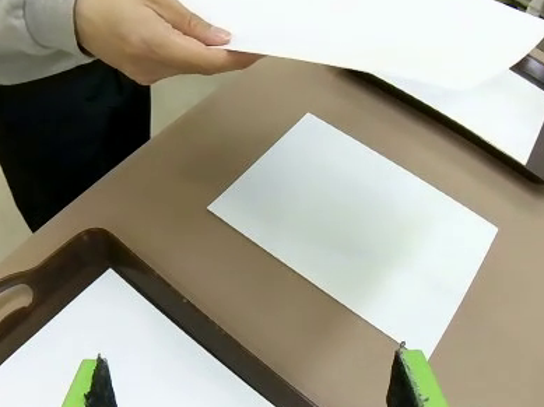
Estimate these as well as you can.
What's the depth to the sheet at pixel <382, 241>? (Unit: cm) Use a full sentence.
The camera sees the sheet at pixel <382, 241> at a depth of 56.6 centimeters.
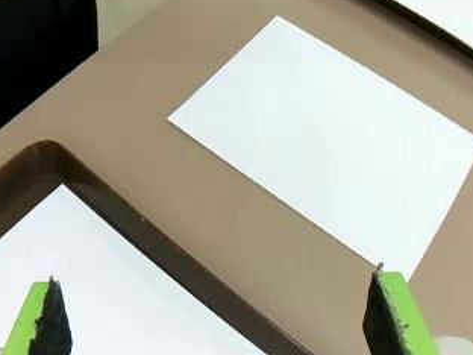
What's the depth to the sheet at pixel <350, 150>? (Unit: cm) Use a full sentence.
The camera sees the sheet at pixel <350, 150> at a depth of 56.9 centimeters.
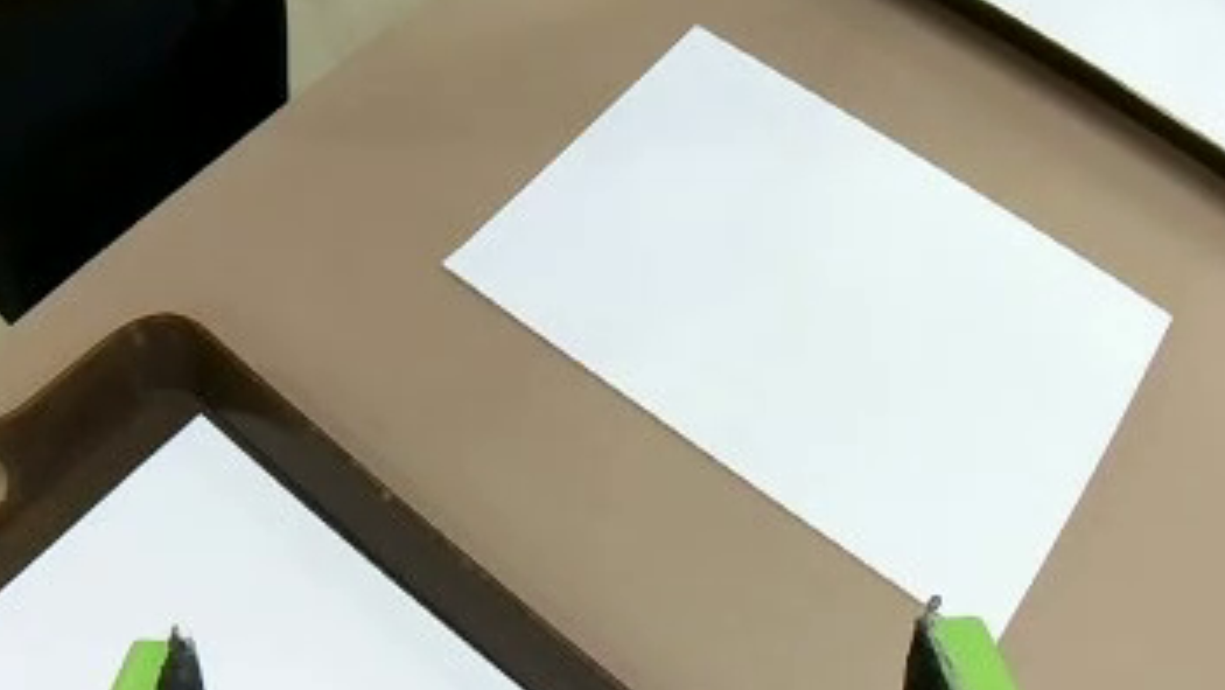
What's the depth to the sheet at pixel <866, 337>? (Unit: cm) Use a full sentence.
The camera sees the sheet at pixel <866, 337> at a depth of 56.9 centimeters.
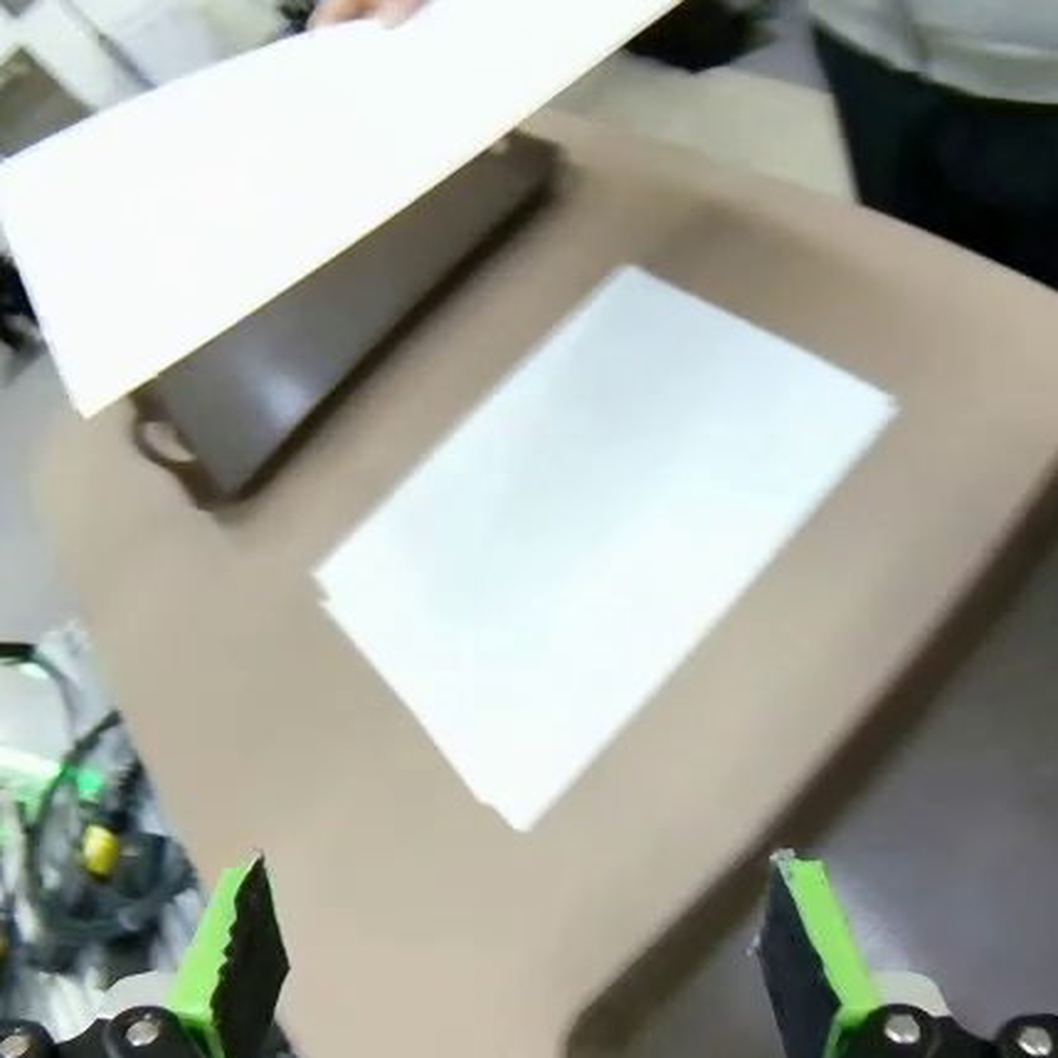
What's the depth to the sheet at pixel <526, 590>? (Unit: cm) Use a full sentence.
The camera sees the sheet at pixel <526, 590> at a depth of 49.5 centimeters.
